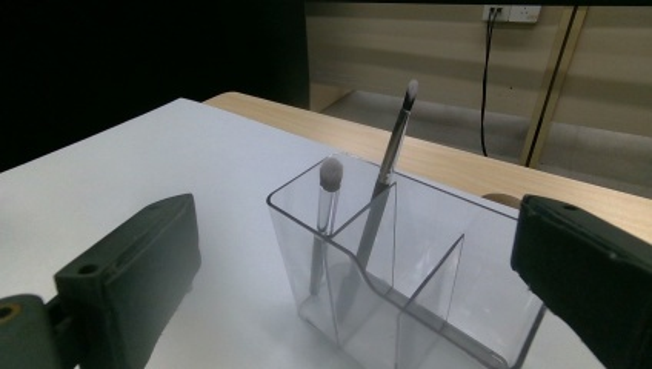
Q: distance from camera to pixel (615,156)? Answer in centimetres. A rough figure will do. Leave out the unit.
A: 126
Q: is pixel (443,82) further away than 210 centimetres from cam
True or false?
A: false
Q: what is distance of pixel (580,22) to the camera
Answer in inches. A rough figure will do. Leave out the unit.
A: 41
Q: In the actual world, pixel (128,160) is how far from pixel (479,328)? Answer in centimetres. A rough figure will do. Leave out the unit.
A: 43
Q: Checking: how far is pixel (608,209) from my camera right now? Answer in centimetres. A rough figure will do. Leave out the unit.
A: 31
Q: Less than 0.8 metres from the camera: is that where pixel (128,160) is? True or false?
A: true
